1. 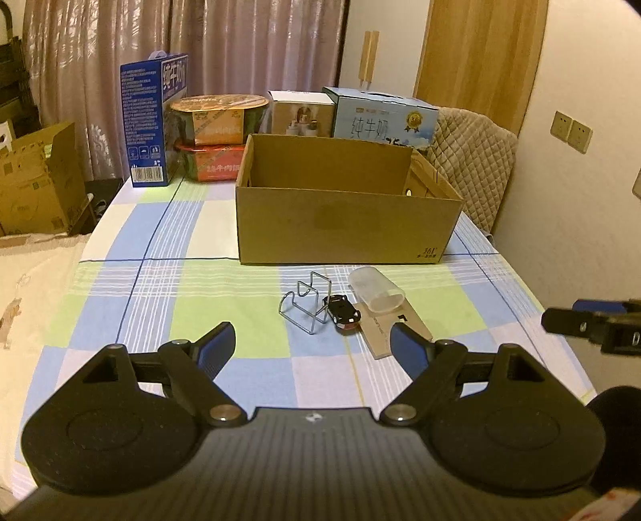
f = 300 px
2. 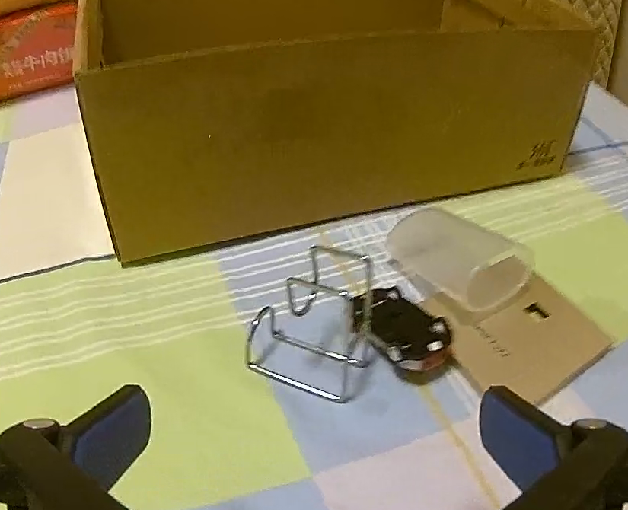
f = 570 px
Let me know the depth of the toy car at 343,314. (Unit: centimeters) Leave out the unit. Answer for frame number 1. 36.0
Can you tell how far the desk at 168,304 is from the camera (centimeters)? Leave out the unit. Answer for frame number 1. 36.0
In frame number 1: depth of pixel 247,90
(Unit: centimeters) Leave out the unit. 134.5
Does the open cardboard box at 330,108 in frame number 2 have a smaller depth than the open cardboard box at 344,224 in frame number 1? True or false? true
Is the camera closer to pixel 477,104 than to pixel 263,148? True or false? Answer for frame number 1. false
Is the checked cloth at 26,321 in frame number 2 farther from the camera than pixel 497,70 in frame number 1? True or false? false
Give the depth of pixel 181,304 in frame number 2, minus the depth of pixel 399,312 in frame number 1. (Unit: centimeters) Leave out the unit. -7.2
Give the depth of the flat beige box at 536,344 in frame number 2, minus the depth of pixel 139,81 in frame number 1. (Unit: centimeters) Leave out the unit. -14.0
